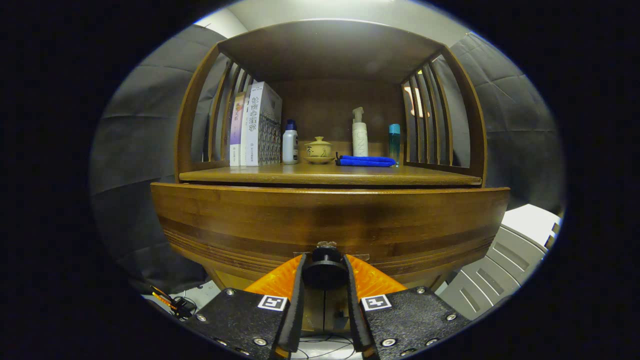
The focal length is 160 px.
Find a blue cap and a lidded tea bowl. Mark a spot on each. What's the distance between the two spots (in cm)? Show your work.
Blue cap: at (291, 125), depth ≈ 40.1 cm
Lidded tea bowl: at (318, 149), depth ≈ 41.0 cm
Offset across the image ≈ 10.6 cm
Depth offset = 41.0 − 40.1 = 0.9 cm
Total distance = √(offset across the image² + depth offset²) = √(10.6² + 0.9²) = 10.6 cm
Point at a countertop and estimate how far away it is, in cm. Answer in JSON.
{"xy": [330, 174], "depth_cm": 20.0}
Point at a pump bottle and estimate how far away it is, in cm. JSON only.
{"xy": [359, 135], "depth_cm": 43.2}
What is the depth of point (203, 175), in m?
0.206
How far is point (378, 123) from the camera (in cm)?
50.8
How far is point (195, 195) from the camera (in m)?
0.159
